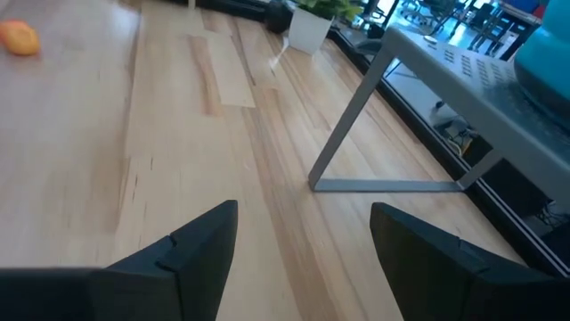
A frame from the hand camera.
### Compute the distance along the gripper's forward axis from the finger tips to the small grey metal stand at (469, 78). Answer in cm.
5.7 centimeters

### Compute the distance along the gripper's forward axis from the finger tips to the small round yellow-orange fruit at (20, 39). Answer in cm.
19.9 centimeters

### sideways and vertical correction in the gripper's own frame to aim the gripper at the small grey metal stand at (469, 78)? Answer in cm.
8.4 centimeters right, 4.4 centimeters up

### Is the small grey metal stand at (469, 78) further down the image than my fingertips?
no

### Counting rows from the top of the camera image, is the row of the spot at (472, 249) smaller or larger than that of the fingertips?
larger

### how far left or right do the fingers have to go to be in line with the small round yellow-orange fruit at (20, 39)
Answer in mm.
257 millimeters left

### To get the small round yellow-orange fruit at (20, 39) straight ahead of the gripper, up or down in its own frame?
up

